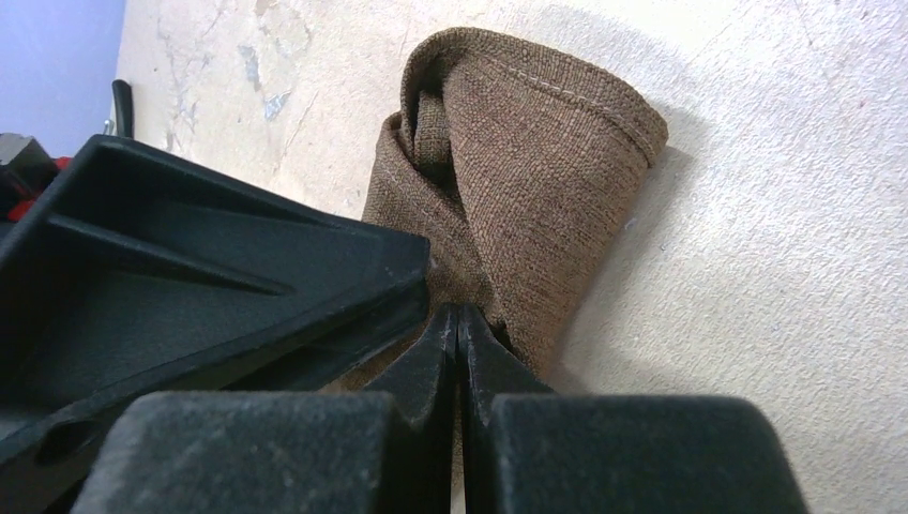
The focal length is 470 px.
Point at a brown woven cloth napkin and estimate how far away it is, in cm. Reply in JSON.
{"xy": [521, 141], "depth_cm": 11.3}
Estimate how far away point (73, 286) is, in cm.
10.0
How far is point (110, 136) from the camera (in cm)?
10.8
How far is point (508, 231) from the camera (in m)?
0.115
